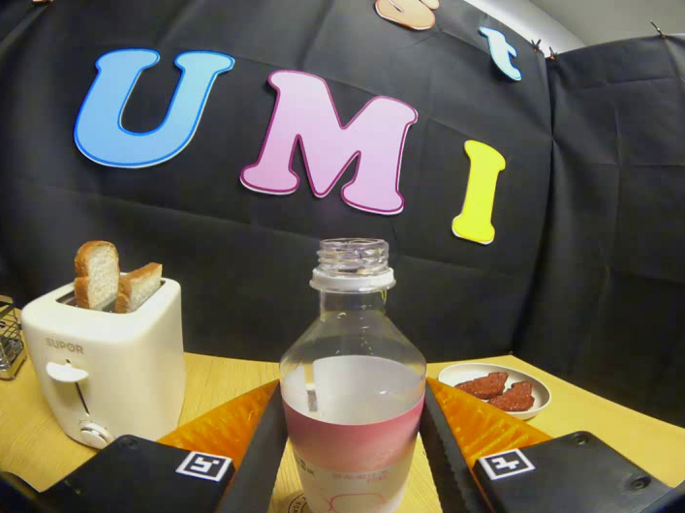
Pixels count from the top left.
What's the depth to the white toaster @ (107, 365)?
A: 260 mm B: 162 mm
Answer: B
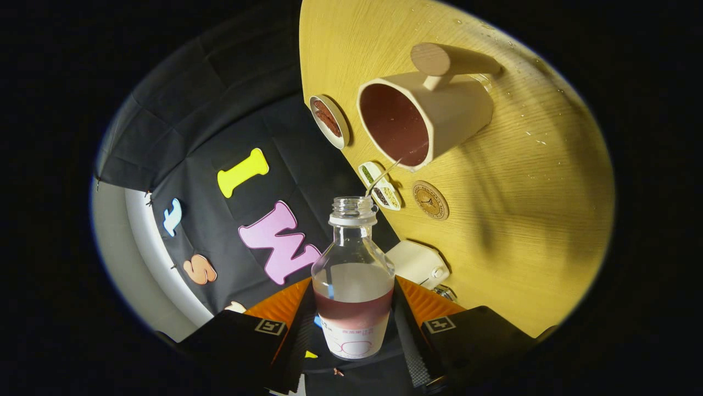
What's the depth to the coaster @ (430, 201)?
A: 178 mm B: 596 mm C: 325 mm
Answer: C
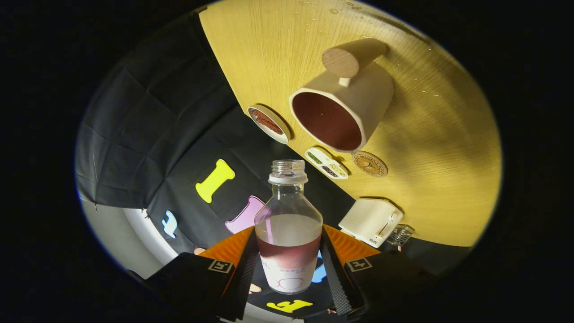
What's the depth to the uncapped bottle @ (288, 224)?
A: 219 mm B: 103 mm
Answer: B
